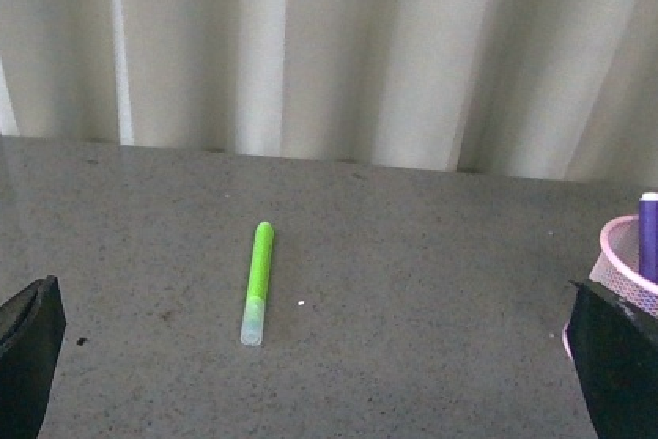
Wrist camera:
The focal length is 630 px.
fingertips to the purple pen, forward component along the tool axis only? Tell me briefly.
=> Something like 282 mm.
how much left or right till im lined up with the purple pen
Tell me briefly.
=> Roughly 266 mm to the right for the purple pen.
